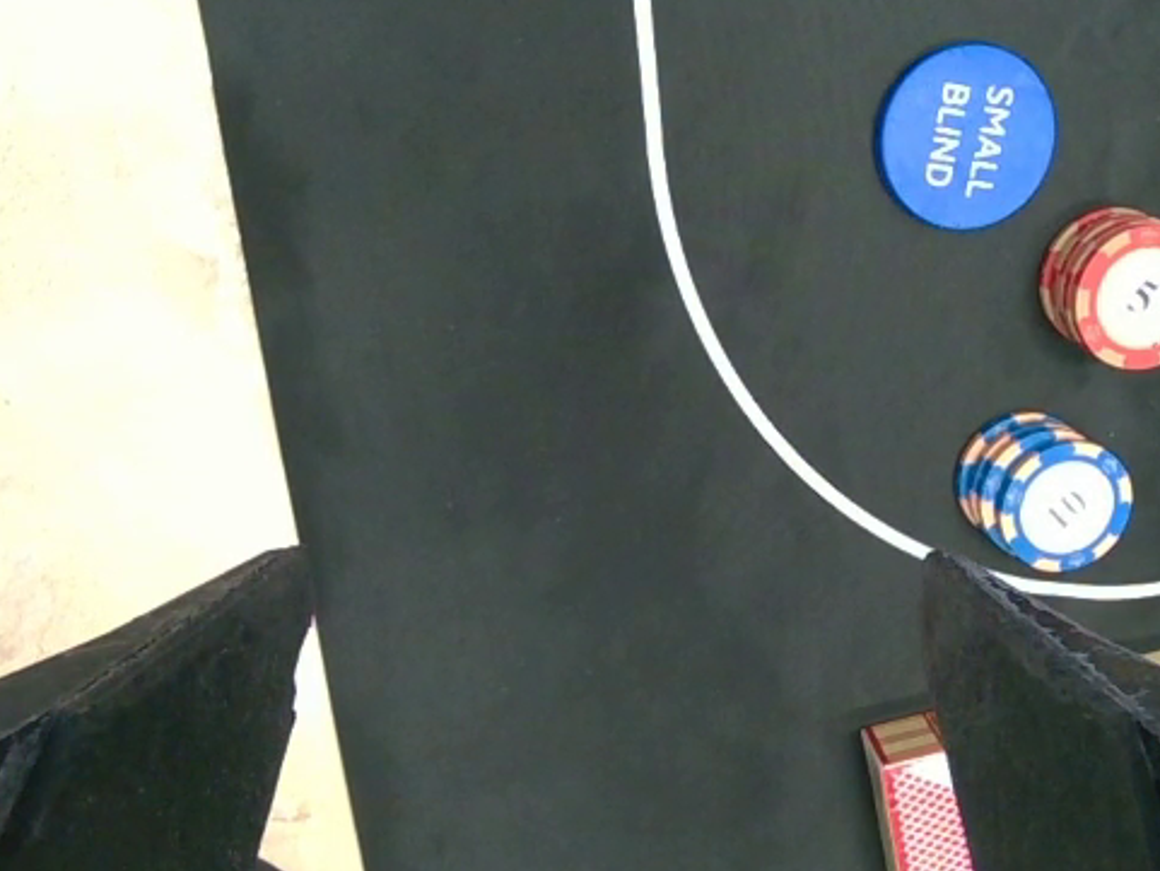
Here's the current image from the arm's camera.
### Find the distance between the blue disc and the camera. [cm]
27.6

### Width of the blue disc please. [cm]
4.9

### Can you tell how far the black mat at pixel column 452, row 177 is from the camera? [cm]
26.8

